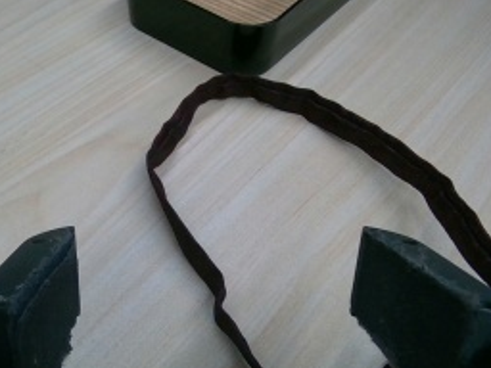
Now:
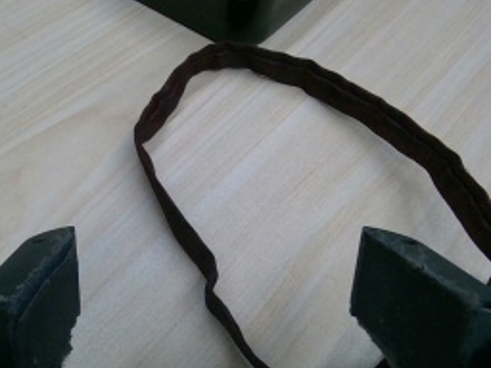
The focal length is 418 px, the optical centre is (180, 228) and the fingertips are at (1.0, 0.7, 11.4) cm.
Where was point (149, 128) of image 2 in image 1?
[160, 154]
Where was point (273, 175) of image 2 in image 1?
[276, 198]
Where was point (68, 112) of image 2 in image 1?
[84, 138]
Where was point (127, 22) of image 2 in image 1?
[139, 53]
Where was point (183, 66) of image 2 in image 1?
[191, 95]
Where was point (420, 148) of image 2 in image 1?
[415, 172]
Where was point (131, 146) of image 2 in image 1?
[143, 171]
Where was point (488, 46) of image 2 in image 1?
[478, 76]
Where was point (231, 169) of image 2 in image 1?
[237, 192]
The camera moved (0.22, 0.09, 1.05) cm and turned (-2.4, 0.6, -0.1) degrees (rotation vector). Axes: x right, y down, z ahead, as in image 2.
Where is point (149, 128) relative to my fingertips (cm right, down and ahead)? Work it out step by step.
Match in image 1: (160, 154)
Lens distortion: small
Without the rotation = (160, 154) rotated by (2.4, -0.6, 0.1) degrees = (156, 136)
Disparity in y = 136 − 128 = 8 px, too small to triangulate
Depth ≈ 17.4 cm
Right of the camera = (x − centre x) × depth / focal length = (149 − 180) × 17.4 / 418 = -1.3 cm
Down from the camera = (y − centre y) × depth / focal length = (128 − 228) × 17.4 / 418 = -4.2 cm
Offset = (right, down, depth) − fingertips = (-1.3, -4.2, 17.4) − (1.0, 0.7, 11.4) = (-2.3, -4.9, 6.0) cm
Would the fingertips close on that exact spot? no
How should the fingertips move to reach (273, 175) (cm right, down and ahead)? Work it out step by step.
Match in image 1: (276, 198)
Lens distortion: small
Without the rotation = (276, 198) rotated by (2.4, -0.6, 0.1) degrees = (272, 181)
Disparity in y = 181 − 175 = 6 px, too small to triangulate
Depth ≈ 16.9 cm
Right of the camera = (x − centre x) × depth / focal length = (273 − 180) × 16.9 / 418 = 3.8 cm
Down from the camera = (y − centre y) × depth / focal length = (175 − 228) × 16.9 / 418 = -2.1 cm
Offset = (right, down, depth) − fingertips = (3.8, -2.1, 16.9) − (1.0, 0.7, 11.4) = (2.8, -2.8, 5.5) cm
Would the fingertips close on that exact spot? no
